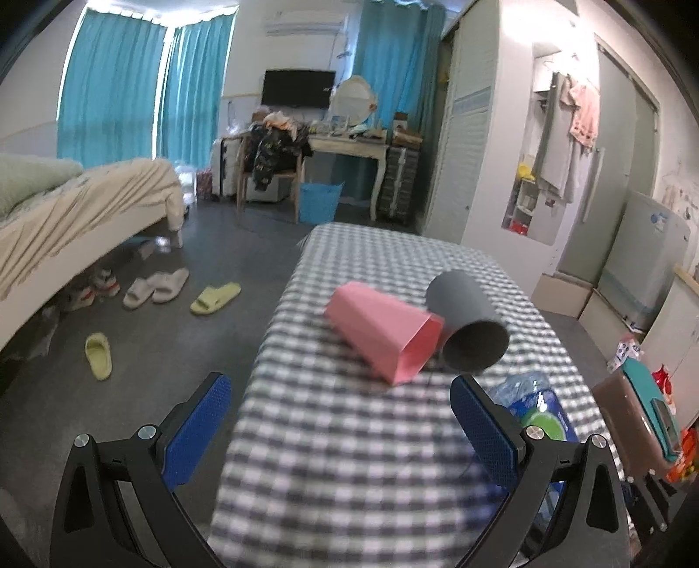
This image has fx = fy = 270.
depth reading for the spot at pixel (377, 220) ... 234 cm
the spot at pixel (298, 284) distance from lens ... 34 cm
viewer distance to the spot at pixel (127, 303) ... 94 cm
larger camera distance the spot at pixel (393, 456) or the spot at pixel (326, 71) ... the spot at pixel (326, 71)
depth order the spot at pixel (319, 97) vs the spot at pixel (129, 209) - farther ... the spot at pixel (319, 97)
Euclidean the spot at pixel (319, 97)–the spot at pixel (393, 456) ... 284 cm
Euclidean distance the spot at pixel (298, 284) to the spot at pixel (377, 220) ... 216 cm
